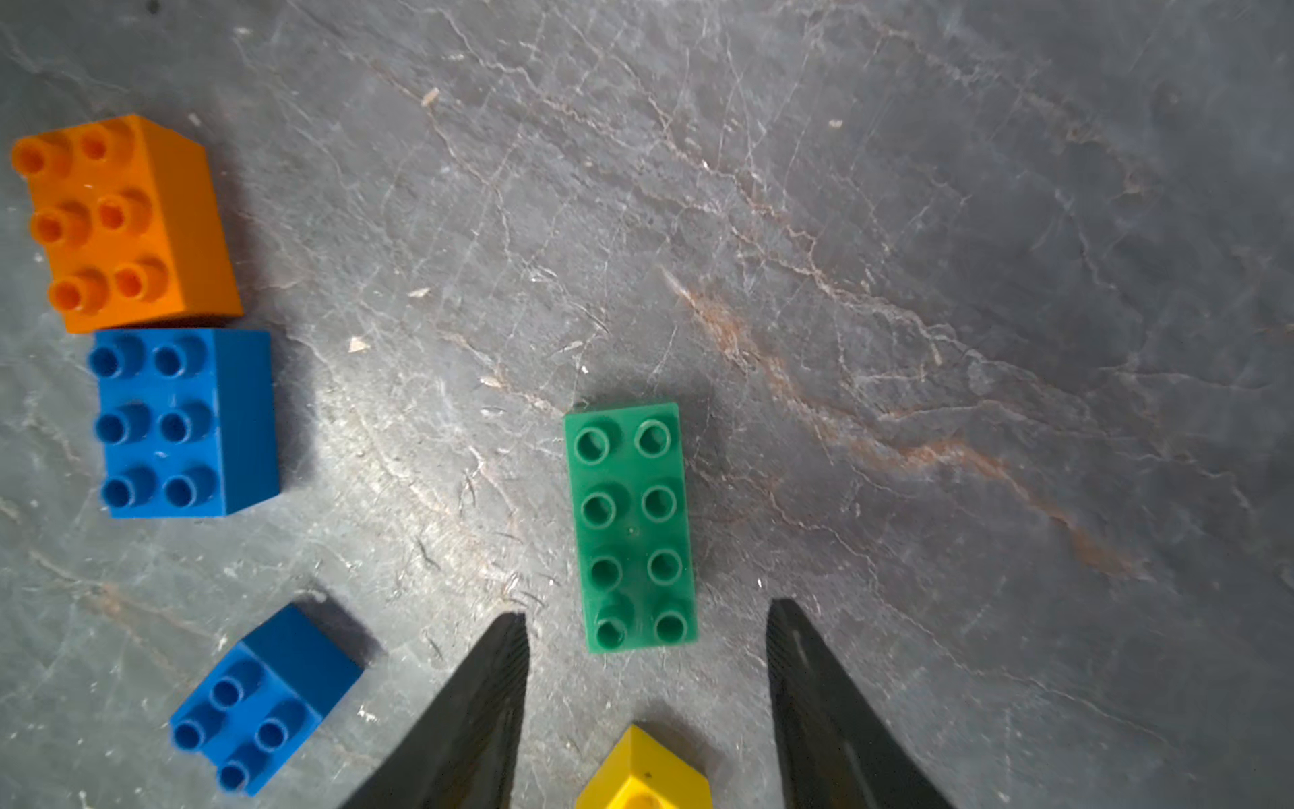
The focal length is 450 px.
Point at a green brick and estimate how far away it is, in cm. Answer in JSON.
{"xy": [622, 445], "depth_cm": 12.2}
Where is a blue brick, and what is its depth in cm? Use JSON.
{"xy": [186, 385], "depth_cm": 12.2}
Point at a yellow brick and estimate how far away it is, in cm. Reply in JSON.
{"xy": [644, 776], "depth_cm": 13.3}
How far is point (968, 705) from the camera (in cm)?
14.9
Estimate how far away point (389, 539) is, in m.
0.144
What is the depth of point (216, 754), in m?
0.127
